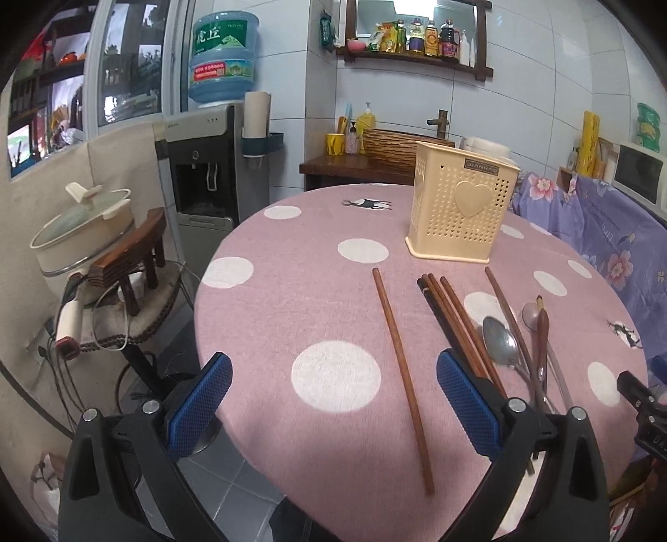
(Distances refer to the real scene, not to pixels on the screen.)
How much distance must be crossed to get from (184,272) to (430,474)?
3.979 ft

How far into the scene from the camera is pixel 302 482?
12.2cm

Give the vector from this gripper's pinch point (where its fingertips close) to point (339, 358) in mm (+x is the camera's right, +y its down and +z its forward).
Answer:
(4, 31, 77)

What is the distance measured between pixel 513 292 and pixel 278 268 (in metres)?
0.319

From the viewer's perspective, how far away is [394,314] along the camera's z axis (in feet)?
0.834

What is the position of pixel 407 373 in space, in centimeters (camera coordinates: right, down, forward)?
(6.0, 7.6, 19.3)

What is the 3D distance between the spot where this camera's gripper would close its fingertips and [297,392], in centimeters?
7.5

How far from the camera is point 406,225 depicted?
1.455 feet

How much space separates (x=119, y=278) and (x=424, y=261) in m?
0.474

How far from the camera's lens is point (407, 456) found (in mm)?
137

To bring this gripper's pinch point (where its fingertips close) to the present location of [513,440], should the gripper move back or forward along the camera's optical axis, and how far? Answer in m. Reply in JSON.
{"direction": "back", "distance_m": 0.083}

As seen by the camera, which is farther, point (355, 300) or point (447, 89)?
point (447, 89)

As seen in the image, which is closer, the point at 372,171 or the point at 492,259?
the point at 492,259

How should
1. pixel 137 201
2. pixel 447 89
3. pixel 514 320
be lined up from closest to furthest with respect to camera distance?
pixel 514 320 → pixel 137 201 → pixel 447 89

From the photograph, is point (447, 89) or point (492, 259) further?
point (447, 89)

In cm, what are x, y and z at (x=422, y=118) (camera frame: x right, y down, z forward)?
(44.6, -81.0, 104.6)

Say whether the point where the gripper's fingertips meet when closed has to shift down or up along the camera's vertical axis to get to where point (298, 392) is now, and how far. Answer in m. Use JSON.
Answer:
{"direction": "down", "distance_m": 0.051}

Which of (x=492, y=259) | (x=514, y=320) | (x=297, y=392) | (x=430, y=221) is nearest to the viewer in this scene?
(x=297, y=392)

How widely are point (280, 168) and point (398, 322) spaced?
959mm

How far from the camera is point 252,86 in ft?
2.445

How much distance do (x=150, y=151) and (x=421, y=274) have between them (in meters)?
1.017

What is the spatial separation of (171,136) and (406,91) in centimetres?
108.6

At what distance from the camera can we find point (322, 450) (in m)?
0.142

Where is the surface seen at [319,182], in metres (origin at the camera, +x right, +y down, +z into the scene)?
(-0.062, -0.400, 0.999)

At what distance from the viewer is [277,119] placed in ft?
2.872

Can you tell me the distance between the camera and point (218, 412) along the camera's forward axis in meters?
0.160

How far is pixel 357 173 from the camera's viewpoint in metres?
0.870
